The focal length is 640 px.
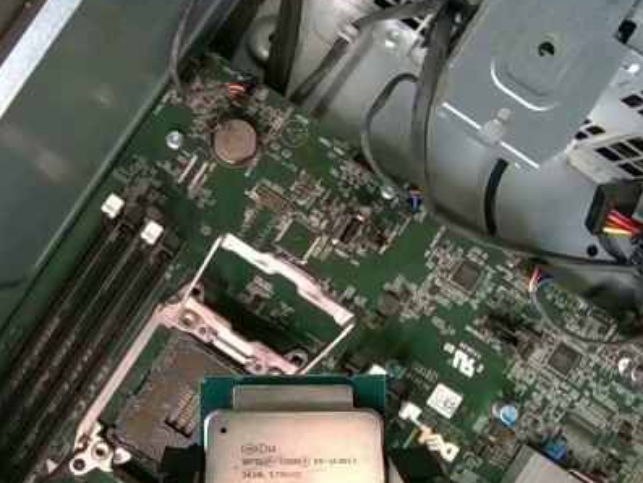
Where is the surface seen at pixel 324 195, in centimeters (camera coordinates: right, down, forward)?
(0.1, -2.1, 29.6)

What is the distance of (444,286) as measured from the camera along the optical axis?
0.991ft

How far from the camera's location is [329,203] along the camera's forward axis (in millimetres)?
296

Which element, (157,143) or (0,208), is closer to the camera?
(0,208)

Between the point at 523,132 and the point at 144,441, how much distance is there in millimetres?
203

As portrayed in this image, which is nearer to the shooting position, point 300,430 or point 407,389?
point 300,430

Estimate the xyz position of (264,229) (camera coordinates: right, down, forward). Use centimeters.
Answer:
(-2.6, -0.6, 29.3)

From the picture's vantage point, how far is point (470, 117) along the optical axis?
0.219 meters

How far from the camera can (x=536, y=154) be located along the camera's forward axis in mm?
221

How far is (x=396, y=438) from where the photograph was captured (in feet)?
0.980

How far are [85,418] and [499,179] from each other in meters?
0.221

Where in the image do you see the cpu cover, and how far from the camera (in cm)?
(266, 292), 29.3 cm

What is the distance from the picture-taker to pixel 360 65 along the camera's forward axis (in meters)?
0.314

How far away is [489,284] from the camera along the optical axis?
11.99 inches

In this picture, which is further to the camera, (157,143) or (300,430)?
(157,143)

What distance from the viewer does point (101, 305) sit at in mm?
283

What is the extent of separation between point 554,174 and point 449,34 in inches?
4.51

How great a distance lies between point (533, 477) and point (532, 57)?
0.606ft
